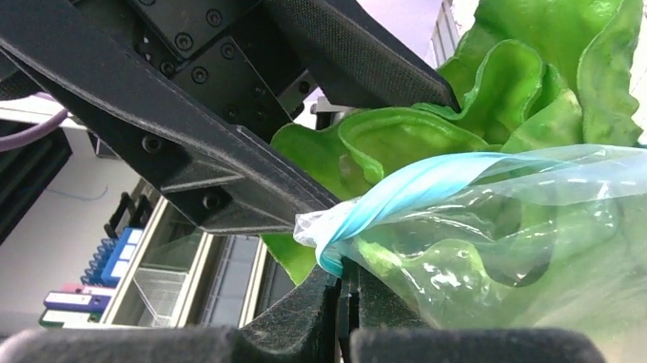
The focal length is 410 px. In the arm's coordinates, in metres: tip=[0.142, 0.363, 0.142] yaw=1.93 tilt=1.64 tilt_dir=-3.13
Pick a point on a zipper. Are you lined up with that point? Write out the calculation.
Zipper: at (407, 190)
Spot straight below the gripper: (347, 252)
Gap right in the picture: about 0.043 m
Gap up in the picture: about -0.030 m (measured parallel to the ground, though from here the point appears above the landing spot)
Picture right, in the arm's axes = (cos(yaw), sin(yaw)) = (cos(1.93), sin(1.93)) = (-0.352, 0.936)
Picture up, in the arm's axes = (-sin(yaw), cos(yaw)) = (-0.936, -0.352)
Move = gap right * picture right + gap up * picture up = 0.043 * (-0.352, 0.936) + (-0.030) * (-0.936, -0.352) = (0.013, 0.051) m
New position = tip + move = (0.142, 0.363) + (0.013, 0.051) = (0.155, 0.414) m
Distance to move = sqrt(0.013^2 + 0.051^2) = 0.053 m
Lined up (within 0.02 m)? 0.053 >= 0.02, so no
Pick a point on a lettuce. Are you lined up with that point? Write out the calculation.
Lettuce: at (531, 75)
Spot straight below the gripper: (347, 252)
Gap right in the picture: about 0.071 m
Gap up in the picture: about 0.007 m
Picture right, in the arm's axes = (cos(yaw), sin(yaw)) = (cos(1.93), sin(1.93)) = (-0.352, 0.936)
Picture up, in the arm's axes = (-sin(yaw), cos(yaw)) = (-0.936, -0.352)
Move = gap right * picture right + gap up * picture up = 0.071 * (-0.352, 0.936) + 0.007 * (-0.936, -0.352) = (-0.032, 0.064) m
New position = tip + move = (0.142, 0.363) + (-0.032, 0.064) = (0.110, 0.427) m
Distance to move = sqrt((-0.032)^2 + 0.064^2) = 0.072 m
Lined up (within 0.02 m)? 0.072 >= 0.02, so no
